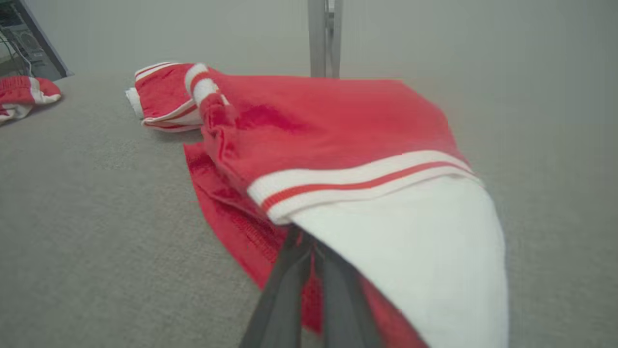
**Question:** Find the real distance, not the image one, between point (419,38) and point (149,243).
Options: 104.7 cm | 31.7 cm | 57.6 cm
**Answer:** 57.6 cm

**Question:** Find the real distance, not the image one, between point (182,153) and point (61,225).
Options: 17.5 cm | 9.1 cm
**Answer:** 9.1 cm

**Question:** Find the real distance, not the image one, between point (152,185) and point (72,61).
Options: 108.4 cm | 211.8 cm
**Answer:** 108.4 cm

